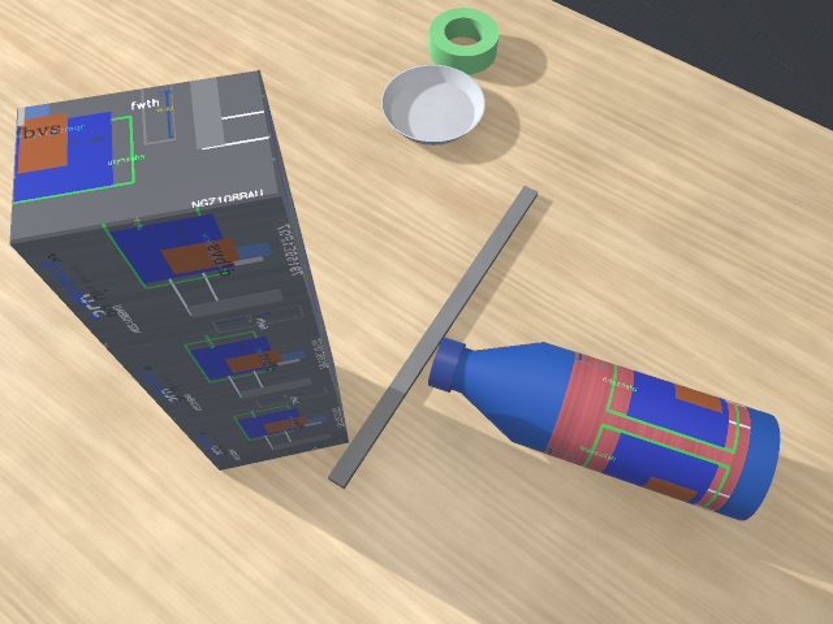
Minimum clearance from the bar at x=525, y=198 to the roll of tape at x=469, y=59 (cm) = 12.0
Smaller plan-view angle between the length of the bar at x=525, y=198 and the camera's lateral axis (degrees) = 59
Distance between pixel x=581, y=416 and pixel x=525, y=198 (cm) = 18.7
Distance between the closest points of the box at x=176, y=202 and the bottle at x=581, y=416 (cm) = 5.1
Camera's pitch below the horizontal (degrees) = 62
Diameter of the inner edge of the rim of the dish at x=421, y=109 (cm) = 7.6
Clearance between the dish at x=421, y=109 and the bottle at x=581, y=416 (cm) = 16.9
